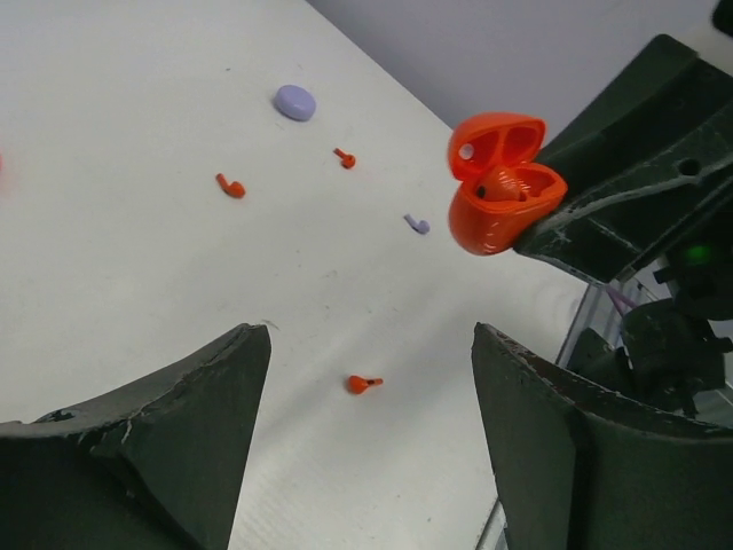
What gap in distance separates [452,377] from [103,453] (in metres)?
0.39

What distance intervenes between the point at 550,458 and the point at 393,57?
0.78 m

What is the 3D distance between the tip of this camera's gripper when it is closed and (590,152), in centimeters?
13.7

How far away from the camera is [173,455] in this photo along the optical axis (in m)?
0.08

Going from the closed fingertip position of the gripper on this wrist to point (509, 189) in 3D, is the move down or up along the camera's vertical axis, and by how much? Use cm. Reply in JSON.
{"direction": "up", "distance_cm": 5.0}

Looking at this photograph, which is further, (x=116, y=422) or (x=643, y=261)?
(x=643, y=261)

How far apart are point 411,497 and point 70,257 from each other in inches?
12.17

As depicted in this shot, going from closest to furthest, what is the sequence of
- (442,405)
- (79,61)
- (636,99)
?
(636,99) → (442,405) → (79,61)

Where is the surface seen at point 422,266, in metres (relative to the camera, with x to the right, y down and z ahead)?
(0.060, -0.014, 0.492)

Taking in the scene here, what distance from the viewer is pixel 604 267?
8.26 inches

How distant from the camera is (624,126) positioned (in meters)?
0.20

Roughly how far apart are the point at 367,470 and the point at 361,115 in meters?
0.46

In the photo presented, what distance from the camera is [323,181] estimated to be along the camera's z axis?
50.0 centimetres

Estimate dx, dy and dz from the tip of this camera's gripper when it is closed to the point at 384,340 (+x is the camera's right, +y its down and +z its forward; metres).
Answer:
(0.016, 0.038, 0.261)

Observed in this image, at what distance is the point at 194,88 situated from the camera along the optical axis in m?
0.49

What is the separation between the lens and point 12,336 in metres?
0.28

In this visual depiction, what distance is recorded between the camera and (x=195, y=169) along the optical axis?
0.43m

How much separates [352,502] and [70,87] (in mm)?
441

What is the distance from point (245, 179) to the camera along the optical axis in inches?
17.66

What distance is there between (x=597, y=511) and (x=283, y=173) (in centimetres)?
45.5

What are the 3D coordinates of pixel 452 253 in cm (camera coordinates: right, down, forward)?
(10.1, -3.0, 53.0)

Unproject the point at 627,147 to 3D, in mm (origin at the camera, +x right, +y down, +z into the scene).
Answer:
(122, -62, 209)

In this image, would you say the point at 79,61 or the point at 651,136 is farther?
the point at 79,61

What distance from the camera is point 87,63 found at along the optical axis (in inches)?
17.40

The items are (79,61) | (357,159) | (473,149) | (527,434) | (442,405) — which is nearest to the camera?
(527,434)

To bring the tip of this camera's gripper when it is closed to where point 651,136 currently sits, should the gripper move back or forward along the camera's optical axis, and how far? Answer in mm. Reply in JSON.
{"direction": "forward", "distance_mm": 58}

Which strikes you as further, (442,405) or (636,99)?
(442,405)
